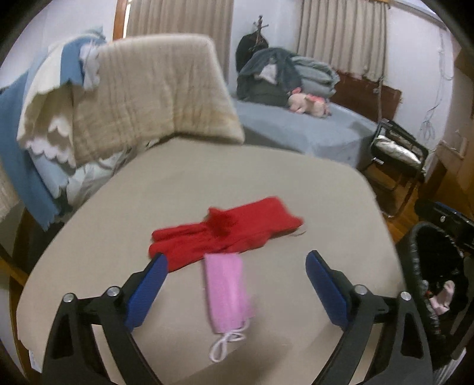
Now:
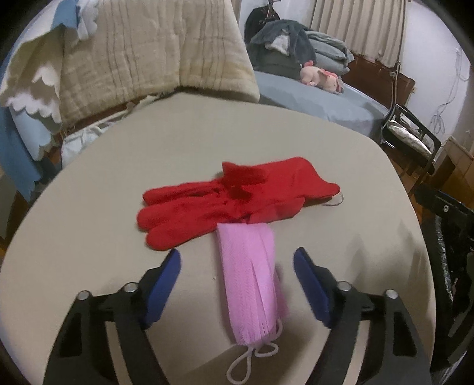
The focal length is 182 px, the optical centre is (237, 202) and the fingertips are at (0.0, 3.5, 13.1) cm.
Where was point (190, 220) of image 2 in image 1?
[186, 251]
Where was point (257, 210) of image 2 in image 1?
[232, 243]
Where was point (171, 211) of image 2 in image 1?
[172, 245]
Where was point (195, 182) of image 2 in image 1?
[189, 224]
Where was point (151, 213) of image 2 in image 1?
[158, 247]
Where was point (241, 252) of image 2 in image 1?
[219, 272]
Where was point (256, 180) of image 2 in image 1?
[233, 221]
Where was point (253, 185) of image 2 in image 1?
[230, 225]
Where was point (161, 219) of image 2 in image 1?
[165, 251]
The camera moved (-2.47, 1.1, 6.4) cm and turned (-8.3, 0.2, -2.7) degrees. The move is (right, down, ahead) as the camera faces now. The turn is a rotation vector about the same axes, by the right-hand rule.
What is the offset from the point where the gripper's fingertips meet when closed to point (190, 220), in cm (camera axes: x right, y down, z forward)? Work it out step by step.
Same point in image 1: (186, 251)
Lens distortion: small
Without the rotation = (186, 251) rotated by (8.3, -0.2, 2.7) degrees = (185, 221)
Disparity in x = 185 - 190 = -5 px, too small to triangulate
Depth by eye ≈ 13.9 cm
Right of the camera = (x - centre x) · depth / focal length = (190 - 237) · 13.9 / 182 = -3.6 cm
Down from the camera = (y - centre y) · depth / focal length = (220 - 202) · 13.9 / 182 = 1.4 cm
From the fingertips = (right, down, depth) - fingertips = (-3.6, 1.4, 13.9) - (0.0, 3.5, 13.1) = (-3.6, -2.1, 0.8) cm
Is that point where the fingertips would close? maybe
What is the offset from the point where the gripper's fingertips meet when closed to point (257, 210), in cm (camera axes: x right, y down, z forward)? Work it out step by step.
Same point in image 1: (232, 243)
Lens distortion: small
Without the rotation = (232, 243) rotated by (8.3, -0.2, 2.7) degrees = (230, 216)
Disparity in x = 230 - 257 = -27 px
Pixels from centre = 230 - 237 = -7 px
Depth = (focal length · move right - pixels from centre · move ahead) / disparity = (182 · (-2.47) - (-7) · 6.4) / (-27) = (-449.54 - (-44.8)) / (-27) = -404.74 / (-27) = 15.0 cm
Right of the camera = (x - centre x) · depth / focal length = (257 - 237) · 15.0 / 182 = 1.6 cm
Down from the camera = (y - centre y) · depth / focal length = (210 - 202) · 15.0 / 182 = 0.7 cm
From the fingertips = (right, down, depth) - fingertips = (1.6, 0.7, 15.0) - (0.0, 3.5, 13.1) = (1.6, -2.8, 1.9) cm
Is that point where the fingertips would close? no
